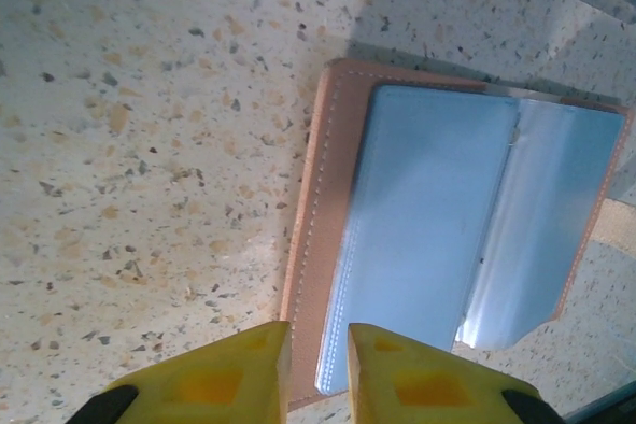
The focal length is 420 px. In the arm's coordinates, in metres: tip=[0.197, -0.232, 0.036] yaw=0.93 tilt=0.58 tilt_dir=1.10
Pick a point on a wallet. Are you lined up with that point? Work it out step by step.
Wallet: pixel (453, 192)
Where the gripper would land: (265, 286)
Error right in the image ≈ 0.056 m
Error up in the image ≈ 0.020 m
Image right, in the arm's axes = (cos(yaw), sin(yaw)) = (cos(0.93), sin(0.93)) = (0.598, 0.802)
Image up, in the arm's axes = (-sin(yaw), cos(yaw)) = (-0.802, 0.598)
Move = error right × image right + error up × image up = 0.056 × (0.598, 0.802) + 0.020 × (-0.802, 0.598) = (0.017, 0.057) m
New position = tip + move = (0.197, -0.232) + (0.017, 0.057) = (0.214, -0.175) m
Length of the move = √(0.017² + 0.057²) = 0.059 m
Lined up (within 0.02 m)? 0.059 ≥ 0.02, so no
